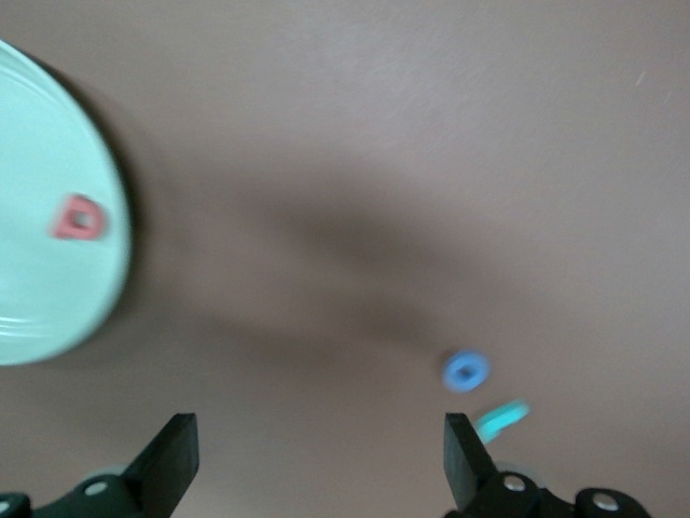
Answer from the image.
**How big is the sideways gap from the hand to the round pale mint-green plate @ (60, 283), and which way (metres)?**
0.175 left

**To have my jaws aim straight at the round pale mint-green plate, which way in my camera view: up or down?**
up

**By how much should the gripper move forward to bring its tips level with the round pale mint-green plate (metres)? Leave out the unit.**
0.106

